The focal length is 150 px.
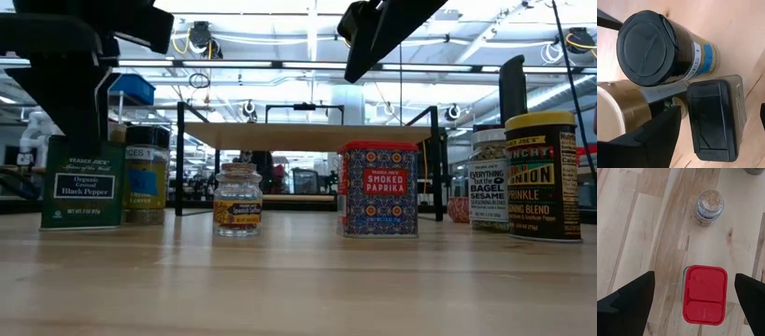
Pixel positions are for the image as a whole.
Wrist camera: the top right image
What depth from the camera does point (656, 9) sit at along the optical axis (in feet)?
0.682

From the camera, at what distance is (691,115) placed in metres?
0.108

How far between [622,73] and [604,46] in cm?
5.4

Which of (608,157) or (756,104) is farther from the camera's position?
(756,104)

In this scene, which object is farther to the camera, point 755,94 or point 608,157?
point 755,94

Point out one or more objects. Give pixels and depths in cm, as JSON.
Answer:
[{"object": "pepper tin", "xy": [712, 118], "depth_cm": 10.1}]

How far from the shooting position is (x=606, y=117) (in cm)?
10.4

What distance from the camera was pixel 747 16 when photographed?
155 mm

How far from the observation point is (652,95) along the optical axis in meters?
0.126

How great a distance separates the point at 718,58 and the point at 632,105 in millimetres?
104

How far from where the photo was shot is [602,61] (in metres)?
0.264

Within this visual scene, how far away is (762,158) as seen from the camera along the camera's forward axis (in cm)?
16.2

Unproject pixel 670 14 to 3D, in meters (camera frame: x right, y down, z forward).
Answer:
(-0.013, -0.089, 0.199)

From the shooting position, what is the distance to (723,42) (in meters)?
0.171

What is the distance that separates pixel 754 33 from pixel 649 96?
0.411ft

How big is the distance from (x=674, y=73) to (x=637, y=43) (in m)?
0.027

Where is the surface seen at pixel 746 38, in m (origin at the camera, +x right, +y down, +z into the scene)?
(0.072, -0.051, 0.158)

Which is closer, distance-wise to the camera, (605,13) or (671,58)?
(671,58)
